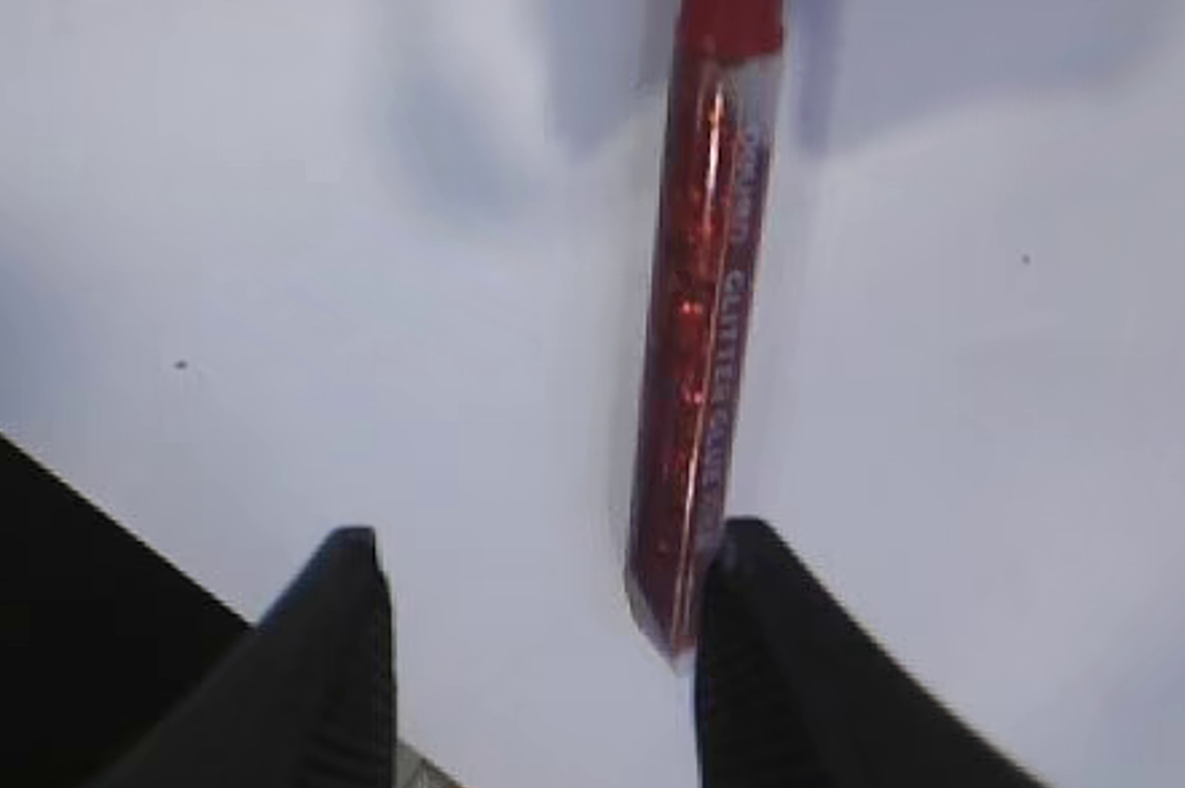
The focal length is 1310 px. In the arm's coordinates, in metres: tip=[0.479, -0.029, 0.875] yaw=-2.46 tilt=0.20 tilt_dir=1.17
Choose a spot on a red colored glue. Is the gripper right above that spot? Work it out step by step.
Red colored glue: at (706, 226)
Where the gripper would land: (625, 179)
Offset right in the image: about 0.012 m
Offset up in the image: about 0.001 m
Image right, in the arm's axes = (cos(yaw), sin(yaw)) = (cos(-2.46), sin(-2.46)) = (-0.777, -0.630)
Image up, in the arm's axes = (-sin(yaw), cos(yaw)) = (0.630, -0.777)
Move = offset right * image right + offset up * image up = 0.012 * (-0.777, -0.630) + 0.001 * (0.630, -0.777) = (-0.009, -0.008) m
Target = tip + move = (0.479, -0.029) + (-0.009, -0.008) = (0.470, -0.037) m
Distance to move = sqrt((-0.009)^2 + (-0.008)^2) = 0.012 m
Lined up (within 0.02 m)? 0.012 < 0.02, so yes
